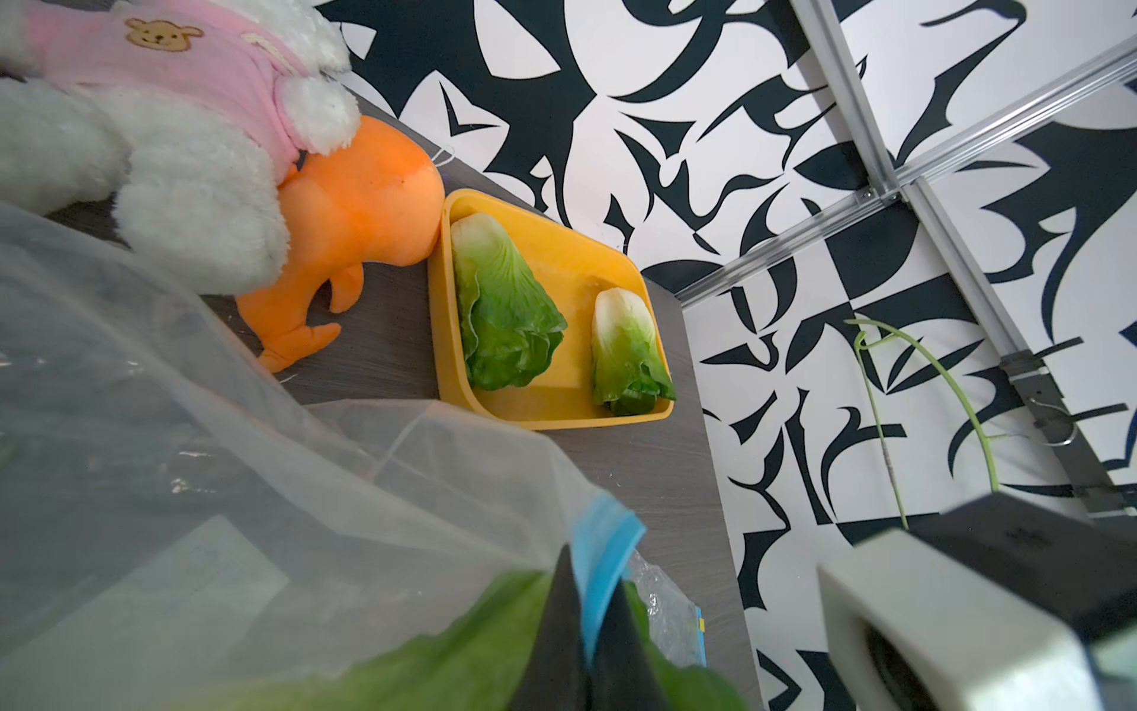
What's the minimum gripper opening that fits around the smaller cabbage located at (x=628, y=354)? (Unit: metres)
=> It's about 0.096 metres across.
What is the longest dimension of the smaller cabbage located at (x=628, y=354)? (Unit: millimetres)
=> 169 millimetres or so.
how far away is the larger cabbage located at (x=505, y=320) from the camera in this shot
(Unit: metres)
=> 0.341 metres or so.
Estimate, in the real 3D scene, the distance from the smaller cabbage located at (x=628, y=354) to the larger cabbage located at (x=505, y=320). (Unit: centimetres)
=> Around 20.7 centimetres.
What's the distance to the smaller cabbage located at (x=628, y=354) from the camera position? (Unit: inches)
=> Its depth is about 19.8 inches.
